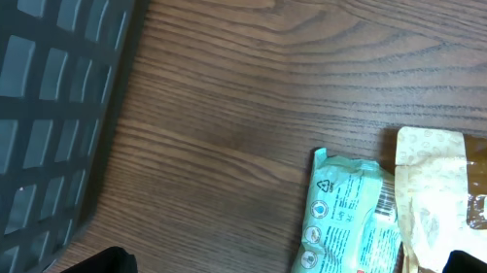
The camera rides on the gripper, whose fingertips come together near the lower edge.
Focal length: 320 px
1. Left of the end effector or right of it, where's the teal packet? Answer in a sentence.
Relative to the gripper, the teal packet is on the right.
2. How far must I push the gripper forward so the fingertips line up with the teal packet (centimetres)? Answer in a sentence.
Ignoring sideways offset, the teal packet is ahead of the fingertips along the approach axis by 9.9cm.
